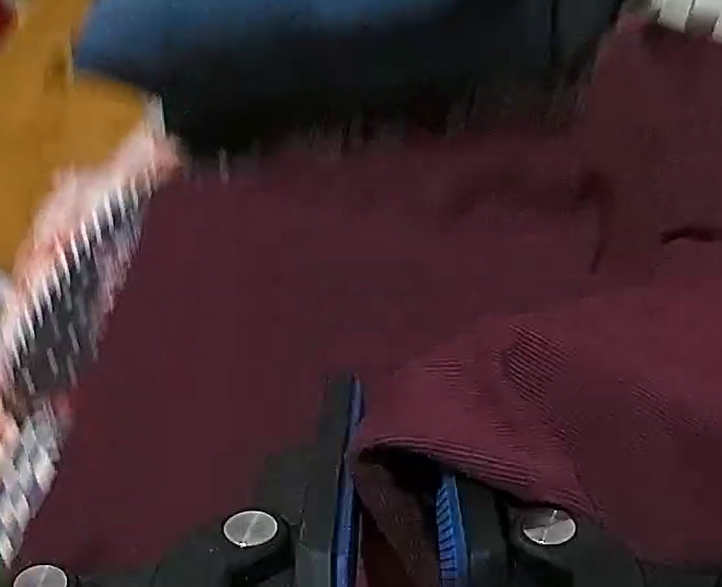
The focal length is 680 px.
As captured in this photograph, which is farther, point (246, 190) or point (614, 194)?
point (246, 190)

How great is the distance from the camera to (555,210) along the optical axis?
0.263 metres

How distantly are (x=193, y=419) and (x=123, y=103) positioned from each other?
1.487 ft

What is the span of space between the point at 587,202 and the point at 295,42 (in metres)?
0.139

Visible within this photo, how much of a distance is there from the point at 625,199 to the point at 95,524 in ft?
0.807

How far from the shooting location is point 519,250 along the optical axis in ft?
0.858

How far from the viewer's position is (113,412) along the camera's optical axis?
11.12 inches

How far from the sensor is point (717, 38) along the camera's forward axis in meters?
0.260

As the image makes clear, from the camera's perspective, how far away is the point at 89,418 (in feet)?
0.937

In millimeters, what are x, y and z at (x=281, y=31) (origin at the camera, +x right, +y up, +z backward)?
(-34, 110, -269)

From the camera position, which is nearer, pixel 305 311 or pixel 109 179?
pixel 305 311

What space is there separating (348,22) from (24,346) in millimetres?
256

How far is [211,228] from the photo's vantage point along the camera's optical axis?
315mm

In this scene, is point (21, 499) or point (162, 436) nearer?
point (162, 436)

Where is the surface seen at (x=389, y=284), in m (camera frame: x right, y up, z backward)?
(0.012, 0.004, -0.273)

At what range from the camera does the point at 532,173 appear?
0.268 metres

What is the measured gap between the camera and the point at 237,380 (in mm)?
271

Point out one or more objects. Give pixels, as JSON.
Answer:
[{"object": "maroon sleeve", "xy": [624, 395]}]
